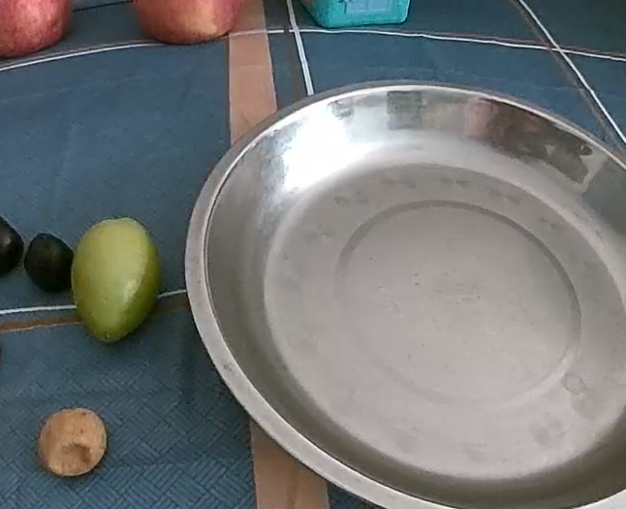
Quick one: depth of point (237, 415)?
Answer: 8.4 inches.
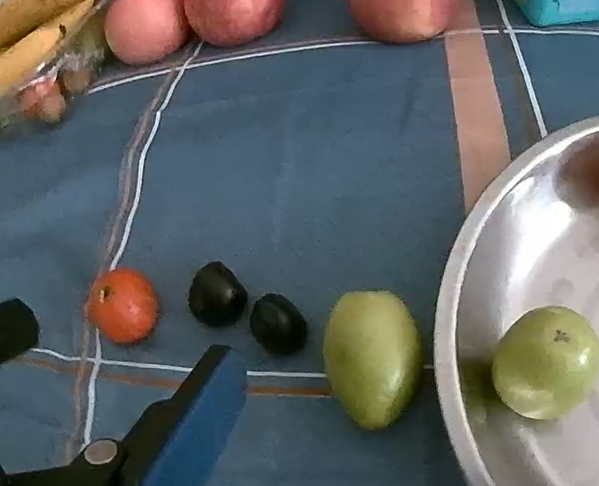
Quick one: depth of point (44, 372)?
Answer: 9.4 inches.
